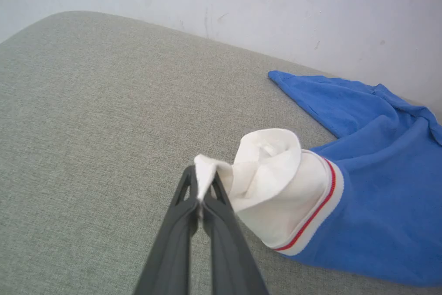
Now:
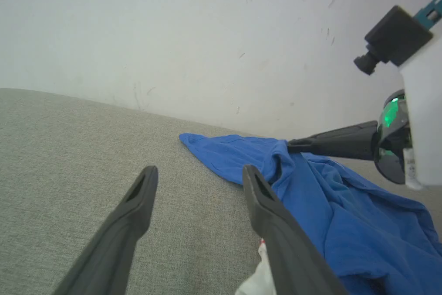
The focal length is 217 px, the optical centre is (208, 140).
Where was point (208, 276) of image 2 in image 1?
hidden
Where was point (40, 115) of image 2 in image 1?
[132, 43]
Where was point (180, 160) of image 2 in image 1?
[276, 100]
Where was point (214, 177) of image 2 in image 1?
[310, 120]
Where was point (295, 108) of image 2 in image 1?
[383, 47]
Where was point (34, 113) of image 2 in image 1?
[125, 40]
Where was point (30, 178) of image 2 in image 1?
[151, 108]
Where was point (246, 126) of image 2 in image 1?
[320, 64]
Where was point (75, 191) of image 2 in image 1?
[193, 123]
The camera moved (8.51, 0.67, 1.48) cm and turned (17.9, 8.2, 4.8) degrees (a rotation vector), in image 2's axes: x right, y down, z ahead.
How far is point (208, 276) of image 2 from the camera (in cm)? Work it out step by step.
Same point in image 1: hidden, so can't triangulate
Estimated depth: about 17.6 cm
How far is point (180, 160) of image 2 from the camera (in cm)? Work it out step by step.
Same point in image 1: (276, 100)
Lens distortion: small
Corrected for the turn = (276, 100) rotated by (-17.9, -8.2, -4.8) degrees = (242, 165)
Parallax in x = 242 - 180 = 62 px
Pixels from centre = 242 - 208 = 34 px
Depth = (focal length * move right - pixels from centre * move ahead) / parallax = (217 * 8.51 - 34 * 1.48) / 62 = (1846.67 - 50.32) / 62 = 1796.35 / 62 = 29.0 cm
